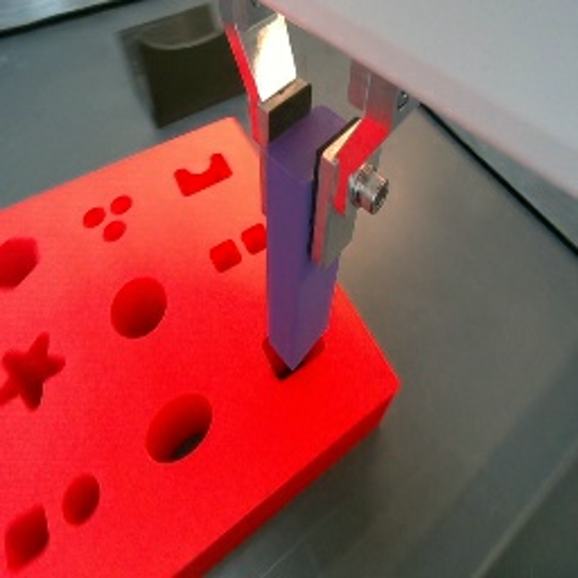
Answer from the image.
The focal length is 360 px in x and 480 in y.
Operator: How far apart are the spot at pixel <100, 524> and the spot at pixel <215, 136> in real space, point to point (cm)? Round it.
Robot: 23 centimetres
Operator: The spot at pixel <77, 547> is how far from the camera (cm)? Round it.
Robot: 17 centimetres
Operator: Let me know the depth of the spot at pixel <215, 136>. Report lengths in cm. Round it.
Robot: 31 centimetres
